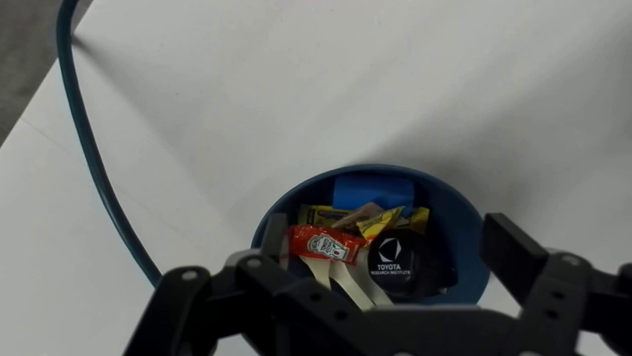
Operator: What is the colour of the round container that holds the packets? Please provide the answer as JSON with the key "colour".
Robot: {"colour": "dark blue"}
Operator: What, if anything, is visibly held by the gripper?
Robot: Nothing visibly held
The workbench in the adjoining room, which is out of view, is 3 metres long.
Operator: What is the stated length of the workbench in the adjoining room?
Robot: The workbench is stated to be 3 metres long.
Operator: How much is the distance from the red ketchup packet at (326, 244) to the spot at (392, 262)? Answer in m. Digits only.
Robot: 0.05
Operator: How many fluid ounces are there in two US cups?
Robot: 16 US fluid ounces
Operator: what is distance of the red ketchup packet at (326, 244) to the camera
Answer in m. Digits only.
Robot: 0.29
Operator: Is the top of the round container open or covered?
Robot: Open
